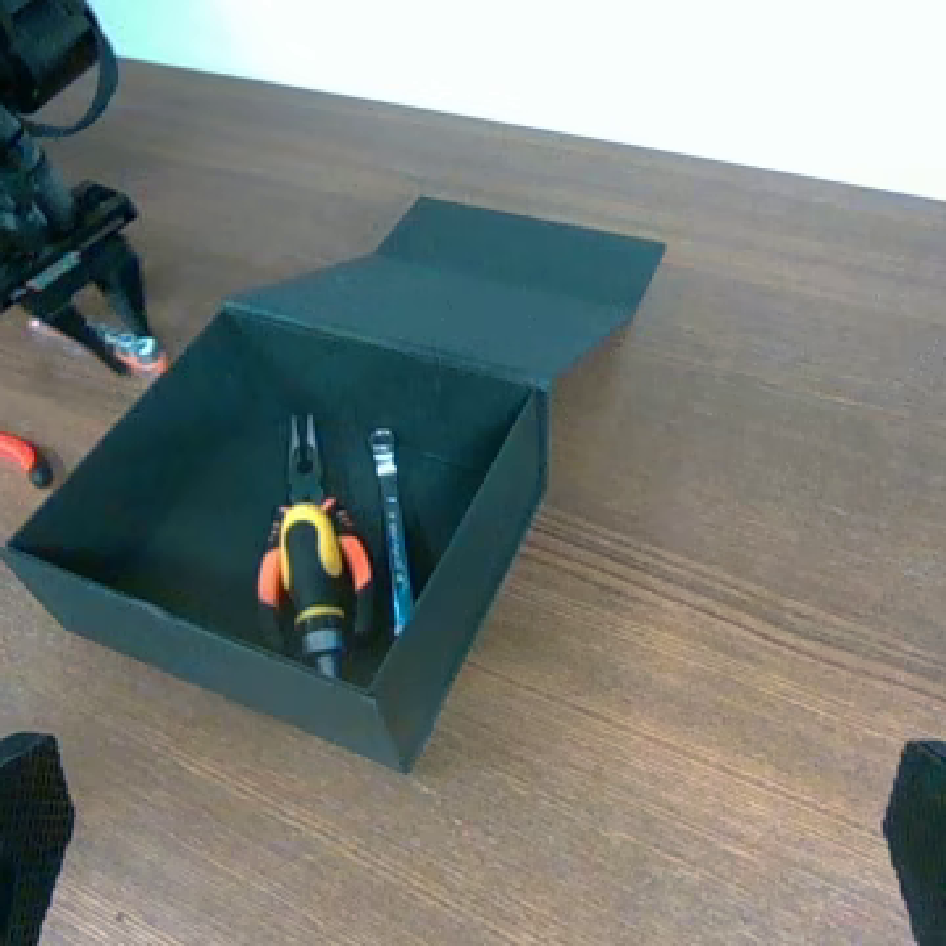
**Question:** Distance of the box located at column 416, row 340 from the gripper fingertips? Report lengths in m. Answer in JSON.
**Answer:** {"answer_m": 0.378}

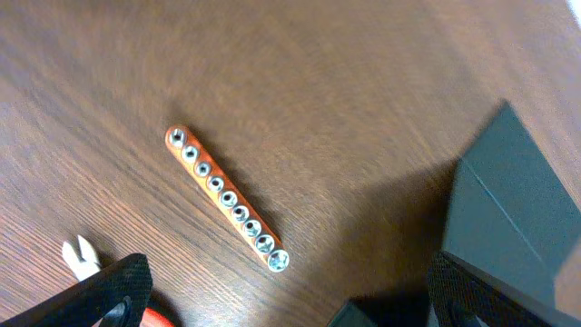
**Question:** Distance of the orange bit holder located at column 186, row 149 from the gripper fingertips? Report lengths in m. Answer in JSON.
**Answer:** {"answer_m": 0.122}

